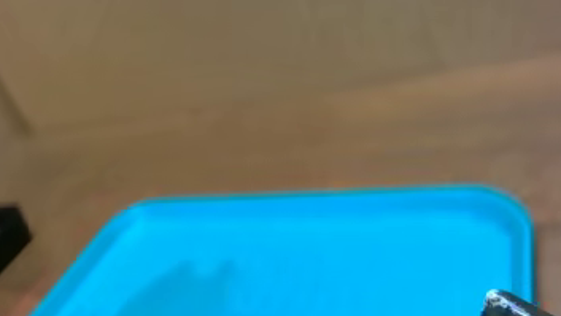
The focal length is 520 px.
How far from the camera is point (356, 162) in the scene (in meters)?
0.515

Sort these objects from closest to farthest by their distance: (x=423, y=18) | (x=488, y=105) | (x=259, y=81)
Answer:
1. (x=488, y=105)
2. (x=423, y=18)
3. (x=259, y=81)

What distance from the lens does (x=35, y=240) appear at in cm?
62.7

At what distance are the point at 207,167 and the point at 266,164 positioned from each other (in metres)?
0.083

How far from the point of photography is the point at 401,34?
1.998ft

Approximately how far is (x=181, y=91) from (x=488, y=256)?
1.816 feet

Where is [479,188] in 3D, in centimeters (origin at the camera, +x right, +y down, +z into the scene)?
(14.8, 2.2, 40.5)

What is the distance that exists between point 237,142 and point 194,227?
16.1cm

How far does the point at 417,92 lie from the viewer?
58.4 centimetres

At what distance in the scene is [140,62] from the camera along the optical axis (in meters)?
0.799

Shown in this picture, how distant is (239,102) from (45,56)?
1.323 feet

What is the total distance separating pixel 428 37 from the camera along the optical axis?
23.60 inches

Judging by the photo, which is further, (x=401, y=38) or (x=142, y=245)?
(x=401, y=38)

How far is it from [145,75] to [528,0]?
543mm

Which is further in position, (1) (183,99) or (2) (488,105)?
(1) (183,99)

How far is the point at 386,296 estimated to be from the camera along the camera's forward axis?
36.9 centimetres

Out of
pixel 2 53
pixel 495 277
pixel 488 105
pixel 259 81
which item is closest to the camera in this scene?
pixel 495 277

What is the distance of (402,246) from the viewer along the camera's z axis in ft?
1.315

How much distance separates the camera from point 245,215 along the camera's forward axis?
0.502 meters

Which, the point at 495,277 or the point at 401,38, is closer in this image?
the point at 495,277

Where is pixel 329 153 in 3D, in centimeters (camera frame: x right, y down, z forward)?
(5.0, -0.6, 54.7)

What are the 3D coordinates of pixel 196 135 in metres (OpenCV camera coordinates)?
(-0.117, -0.031, 0.704)

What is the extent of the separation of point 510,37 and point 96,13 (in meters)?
0.581
